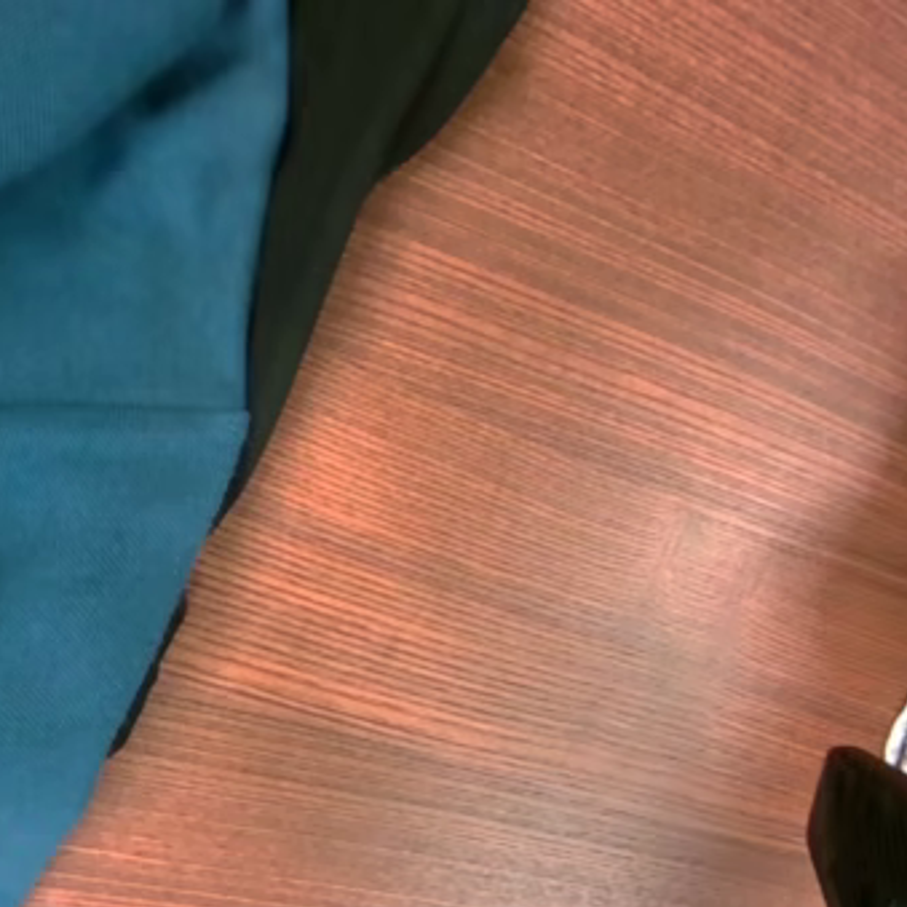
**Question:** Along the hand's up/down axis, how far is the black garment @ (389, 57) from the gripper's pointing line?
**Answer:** 0.073 m up.

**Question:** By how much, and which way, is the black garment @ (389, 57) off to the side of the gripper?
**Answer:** 0.002 m to the left.

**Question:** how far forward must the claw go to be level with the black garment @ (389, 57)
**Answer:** Approximately 0.150 m.

